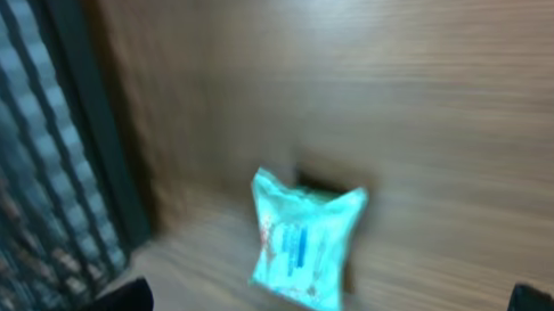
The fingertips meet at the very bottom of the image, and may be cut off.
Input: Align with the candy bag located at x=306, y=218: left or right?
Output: Relative to the end effector, the candy bag located at x=306, y=218 falls on the left.
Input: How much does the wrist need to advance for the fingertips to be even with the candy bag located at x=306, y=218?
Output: The candy bag located at x=306, y=218 lies ahead of the gripper tips, along the gripper axis, by 13.8 centimeters.
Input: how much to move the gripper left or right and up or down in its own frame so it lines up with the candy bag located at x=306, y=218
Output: To center the candy bag located at x=306, y=218 on the tool axis, the gripper moves 1.6 centimeters to the left and 6.4 centimeters down.
